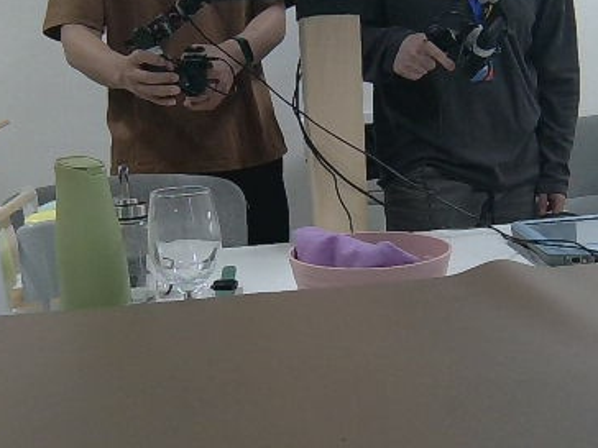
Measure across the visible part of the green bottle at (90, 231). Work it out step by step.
Physical span ≈ 6.1 cm
Endpoints: (57, 235), (120, 228)
Span in pixels = √((120 - 57)² + (235 - 228)²) = 63 px
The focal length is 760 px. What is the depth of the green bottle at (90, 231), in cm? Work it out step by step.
Distance = focal length · physical span / span in pixels = 760 · 6.1 / 63 = 73.6 cm
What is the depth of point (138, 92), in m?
1.572
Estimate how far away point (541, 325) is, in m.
0.604
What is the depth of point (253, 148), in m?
1.708
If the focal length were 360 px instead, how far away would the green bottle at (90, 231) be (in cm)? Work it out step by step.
Distance = focal length · physical span / span in pixels = 360 · 6.1 / 63 = 34.9 cm
